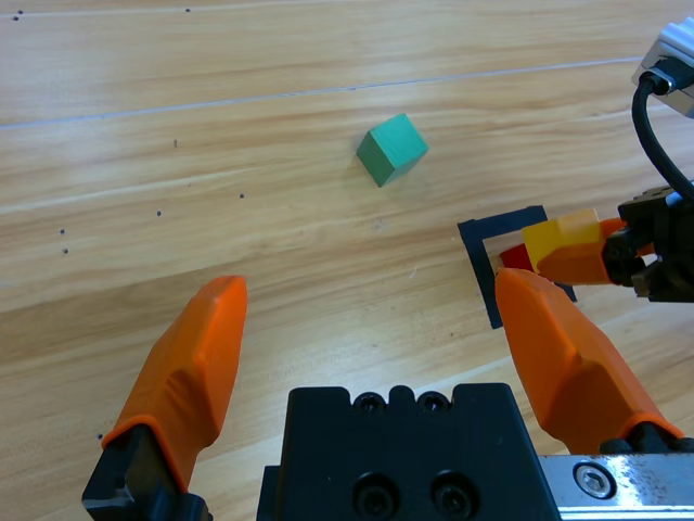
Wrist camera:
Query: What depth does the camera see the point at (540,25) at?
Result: about 0.494 meters
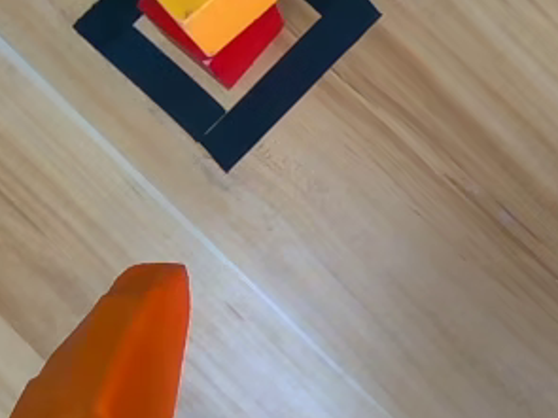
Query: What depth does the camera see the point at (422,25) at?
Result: about 0.340 meters
